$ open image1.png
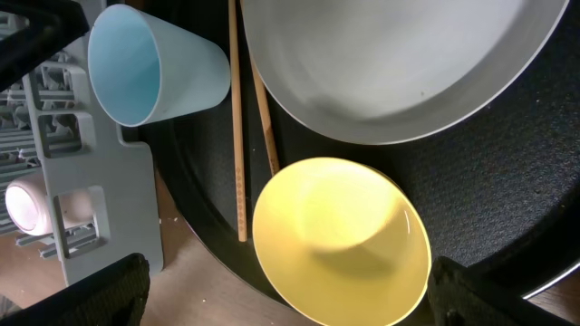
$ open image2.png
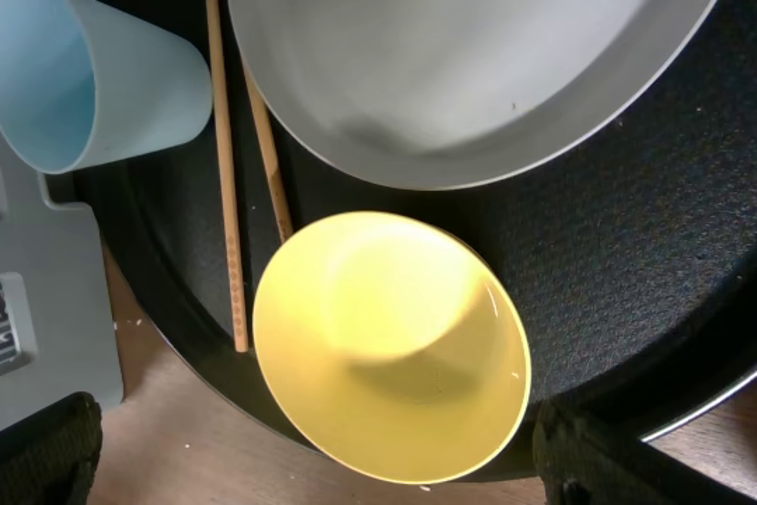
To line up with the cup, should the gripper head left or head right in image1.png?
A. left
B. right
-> A
